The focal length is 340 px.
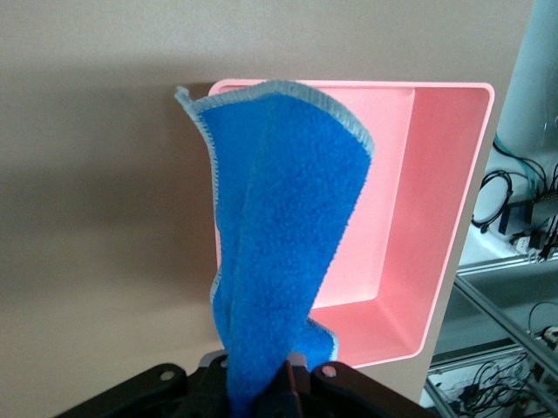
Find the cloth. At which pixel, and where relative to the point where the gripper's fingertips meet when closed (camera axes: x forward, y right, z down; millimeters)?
(279, 253), offset (-65, 10, -47)

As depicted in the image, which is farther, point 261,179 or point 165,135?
point 165,135

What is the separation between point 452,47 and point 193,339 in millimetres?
478

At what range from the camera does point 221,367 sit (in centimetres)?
11.5

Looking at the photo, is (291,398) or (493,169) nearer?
(291,398)

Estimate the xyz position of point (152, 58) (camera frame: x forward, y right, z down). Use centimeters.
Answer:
(30.4, -11.7, -13.8)

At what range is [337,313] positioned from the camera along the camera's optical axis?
1.561ft

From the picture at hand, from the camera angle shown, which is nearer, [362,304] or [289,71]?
[289,71]

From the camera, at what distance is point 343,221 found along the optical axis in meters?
0.10

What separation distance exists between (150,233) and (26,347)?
211 mm

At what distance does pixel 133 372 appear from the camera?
0.46 meters

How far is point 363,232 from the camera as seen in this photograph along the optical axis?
444 mm

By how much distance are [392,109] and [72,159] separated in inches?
13.38

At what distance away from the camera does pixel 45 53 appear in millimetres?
284

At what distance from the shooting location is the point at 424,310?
1.314ft

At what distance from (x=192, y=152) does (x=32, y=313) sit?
265mm

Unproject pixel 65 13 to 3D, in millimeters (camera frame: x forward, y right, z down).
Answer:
(276, -178, -163)

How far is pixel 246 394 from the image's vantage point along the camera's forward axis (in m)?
0.10
